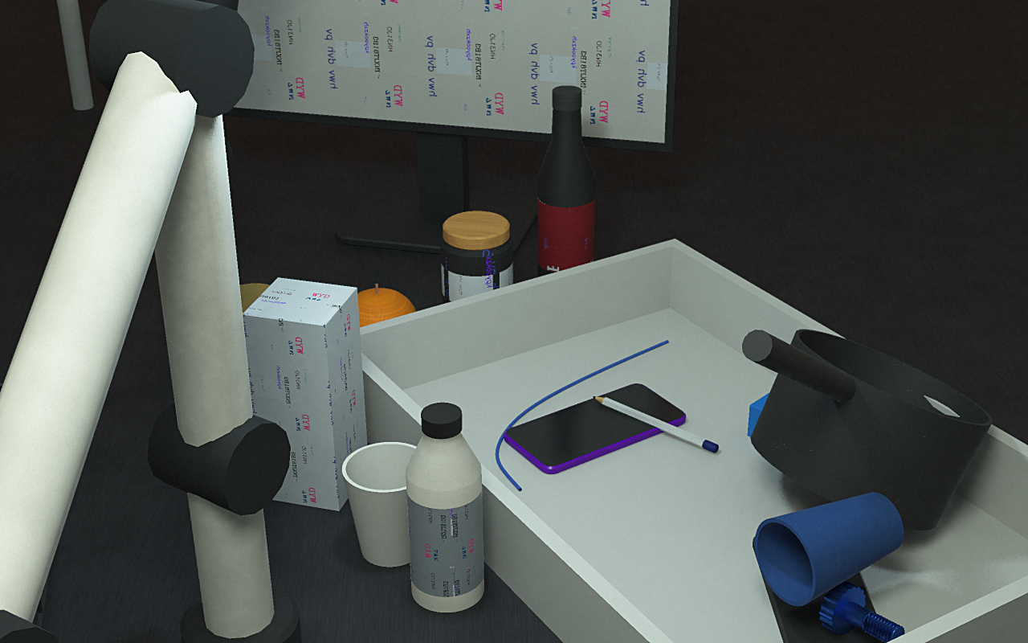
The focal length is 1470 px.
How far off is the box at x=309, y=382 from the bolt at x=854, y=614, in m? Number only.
0.459
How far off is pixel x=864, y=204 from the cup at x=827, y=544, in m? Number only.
0.848
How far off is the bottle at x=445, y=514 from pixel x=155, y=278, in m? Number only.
0.684
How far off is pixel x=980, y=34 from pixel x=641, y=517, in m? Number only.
1.495
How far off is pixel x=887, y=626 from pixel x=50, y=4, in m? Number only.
2.064
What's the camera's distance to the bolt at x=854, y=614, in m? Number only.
1.062
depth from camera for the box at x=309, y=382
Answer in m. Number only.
1.190
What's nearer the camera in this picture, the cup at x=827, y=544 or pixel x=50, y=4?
cup at x=827, y=544
